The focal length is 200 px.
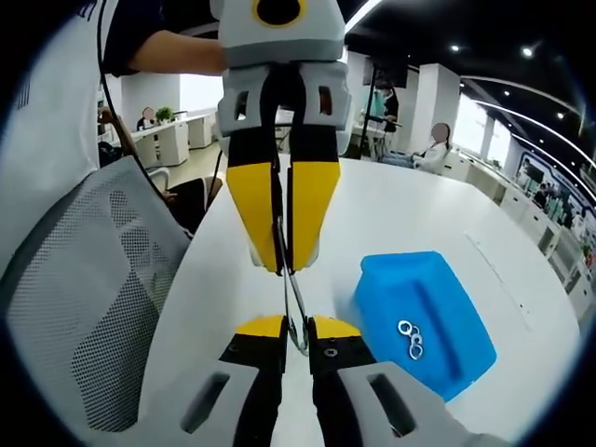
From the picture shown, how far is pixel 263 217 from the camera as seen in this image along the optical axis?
3.24 inches

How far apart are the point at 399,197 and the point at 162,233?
510mm

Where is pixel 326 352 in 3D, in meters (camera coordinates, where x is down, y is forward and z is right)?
(0.053, 0.071, 0.011)

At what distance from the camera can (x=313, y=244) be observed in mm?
84

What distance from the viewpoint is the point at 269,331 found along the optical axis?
0.084 m

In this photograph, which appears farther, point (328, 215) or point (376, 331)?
point (328, 215)

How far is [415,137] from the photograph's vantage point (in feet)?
10.968

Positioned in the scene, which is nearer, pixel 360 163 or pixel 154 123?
pixel 360 163

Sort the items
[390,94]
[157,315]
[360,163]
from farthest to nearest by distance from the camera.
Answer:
1. [390,94]
2. [360,163]
3. [157,315]

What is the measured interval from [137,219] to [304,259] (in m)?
0.240

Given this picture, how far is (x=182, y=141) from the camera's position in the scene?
263.3cm

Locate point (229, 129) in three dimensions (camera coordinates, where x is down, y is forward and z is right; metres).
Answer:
(-0.050, 0.088, -0.036)

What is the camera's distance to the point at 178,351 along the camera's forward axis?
136 mm

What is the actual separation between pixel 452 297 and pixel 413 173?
0.635m

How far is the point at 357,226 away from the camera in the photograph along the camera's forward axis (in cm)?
33.4

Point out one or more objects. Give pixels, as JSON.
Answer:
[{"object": "tweezers", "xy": [291, 284]}, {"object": "mesh chair", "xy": [88, 307]}]

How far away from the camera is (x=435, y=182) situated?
62.7 centimetres

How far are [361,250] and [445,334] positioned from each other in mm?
175
